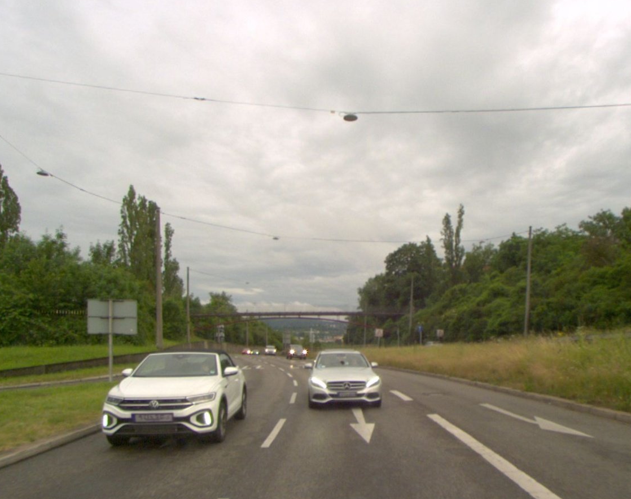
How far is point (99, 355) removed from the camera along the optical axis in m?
34.5

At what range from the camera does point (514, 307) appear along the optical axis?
54776mm

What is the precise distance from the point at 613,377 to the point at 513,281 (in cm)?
5831

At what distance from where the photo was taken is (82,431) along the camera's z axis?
949 cm

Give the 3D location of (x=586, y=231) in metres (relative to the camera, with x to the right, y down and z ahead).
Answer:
(38.94, -2.51, 71.64)

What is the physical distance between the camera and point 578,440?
8029 mm

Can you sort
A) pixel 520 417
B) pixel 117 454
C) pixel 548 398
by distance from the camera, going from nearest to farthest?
1. pixel 117 454
2. pixel 520 417
3. pixel 548 398

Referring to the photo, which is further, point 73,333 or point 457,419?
point 73,333

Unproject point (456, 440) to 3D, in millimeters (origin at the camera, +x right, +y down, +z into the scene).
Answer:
(2519, 3344, 8400)

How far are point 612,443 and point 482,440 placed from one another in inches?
84.1

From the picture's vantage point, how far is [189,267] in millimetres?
73035

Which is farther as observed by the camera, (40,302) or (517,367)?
(40,302)

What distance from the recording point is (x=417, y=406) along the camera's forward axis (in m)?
13.2

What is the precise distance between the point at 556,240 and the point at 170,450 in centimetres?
7657

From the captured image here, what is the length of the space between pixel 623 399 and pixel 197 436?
851cm

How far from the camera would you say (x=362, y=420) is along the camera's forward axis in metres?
10.8

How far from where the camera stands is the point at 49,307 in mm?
40503

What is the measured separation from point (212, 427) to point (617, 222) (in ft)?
230

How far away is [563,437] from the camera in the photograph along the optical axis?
8226 mm

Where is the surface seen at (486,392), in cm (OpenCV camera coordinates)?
(595, 486, 1655)

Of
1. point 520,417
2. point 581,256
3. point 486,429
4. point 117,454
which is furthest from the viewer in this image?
point 581,256

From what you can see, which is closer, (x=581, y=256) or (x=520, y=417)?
(x=520, y=417)

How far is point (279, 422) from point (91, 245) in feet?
138
